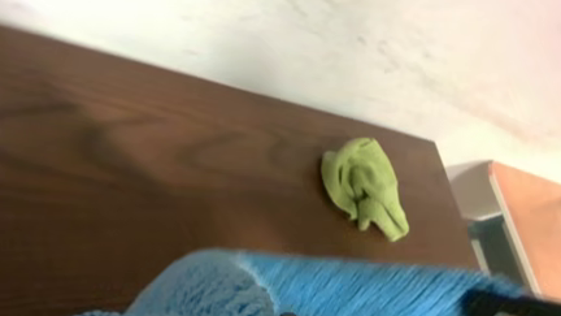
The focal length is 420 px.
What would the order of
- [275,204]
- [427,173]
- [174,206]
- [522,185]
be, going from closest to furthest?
[174,206]
[275,204]
[427,173]
[522,185]

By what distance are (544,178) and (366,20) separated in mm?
1298

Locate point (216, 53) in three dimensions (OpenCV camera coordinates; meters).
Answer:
(-0.073, -0.116, 0.479)

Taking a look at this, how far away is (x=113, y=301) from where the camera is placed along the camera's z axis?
32.4 cm

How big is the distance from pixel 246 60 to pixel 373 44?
0.165 metres

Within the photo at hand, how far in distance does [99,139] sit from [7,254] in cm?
12.6

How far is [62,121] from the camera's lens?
0.355m

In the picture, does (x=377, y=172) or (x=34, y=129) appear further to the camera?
(x=377, y=172)

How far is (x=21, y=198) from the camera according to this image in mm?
306

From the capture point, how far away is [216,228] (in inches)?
16.81

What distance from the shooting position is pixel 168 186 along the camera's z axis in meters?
0.405

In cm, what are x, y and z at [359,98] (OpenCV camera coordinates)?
(12.0, -9.1, 66.6)

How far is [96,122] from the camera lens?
37.7 centimetres

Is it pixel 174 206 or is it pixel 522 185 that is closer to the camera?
pixel 174 206

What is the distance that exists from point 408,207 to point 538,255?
0.648m

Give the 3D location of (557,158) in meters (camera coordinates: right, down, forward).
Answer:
(0.833, 0.002, 1.298)

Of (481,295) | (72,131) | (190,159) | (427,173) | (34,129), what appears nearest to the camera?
(481,295)

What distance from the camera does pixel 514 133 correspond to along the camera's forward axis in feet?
3.285

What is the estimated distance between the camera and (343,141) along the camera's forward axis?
67.9 centimetres

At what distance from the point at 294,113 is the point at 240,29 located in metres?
0.181

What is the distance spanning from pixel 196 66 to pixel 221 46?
4.0cm

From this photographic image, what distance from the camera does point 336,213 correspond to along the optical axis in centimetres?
58.9

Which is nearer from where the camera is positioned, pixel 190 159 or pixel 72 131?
pixel 72 131
